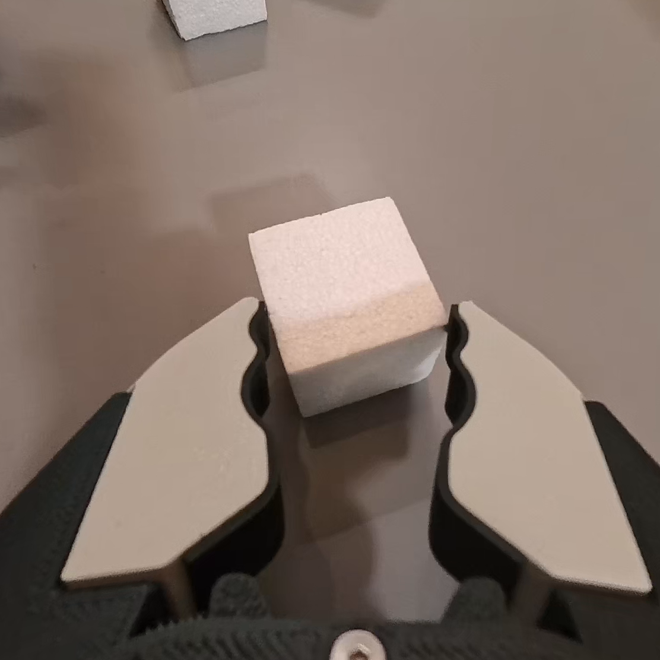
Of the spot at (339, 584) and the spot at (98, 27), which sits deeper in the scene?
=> the spot at (98, 27)
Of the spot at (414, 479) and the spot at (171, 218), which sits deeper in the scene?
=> the spot at (171, 218)
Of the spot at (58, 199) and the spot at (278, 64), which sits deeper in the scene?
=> the spot at (278, 64)
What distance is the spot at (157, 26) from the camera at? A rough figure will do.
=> approx. 27 centimeters
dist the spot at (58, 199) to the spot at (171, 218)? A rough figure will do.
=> approx. 5 centimeters
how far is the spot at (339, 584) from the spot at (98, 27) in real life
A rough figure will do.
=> approx. 30 centimeters
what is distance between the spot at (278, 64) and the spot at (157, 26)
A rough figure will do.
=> approx. 7 centimeters
